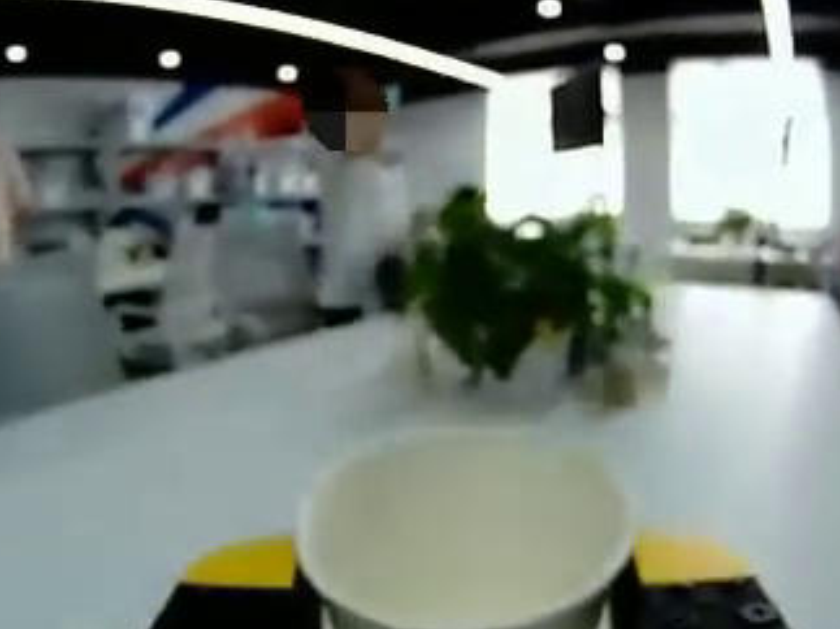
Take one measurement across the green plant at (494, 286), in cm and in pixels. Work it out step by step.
Actual span ~ 36.1 cm
Edges: (411, 270), (645, 317)
Apparent span = sqrt((645 - 411)**2 + (317 - 270)**2) = 239 px
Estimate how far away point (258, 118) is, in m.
5.453
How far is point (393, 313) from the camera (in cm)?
156.0
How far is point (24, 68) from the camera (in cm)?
346.6
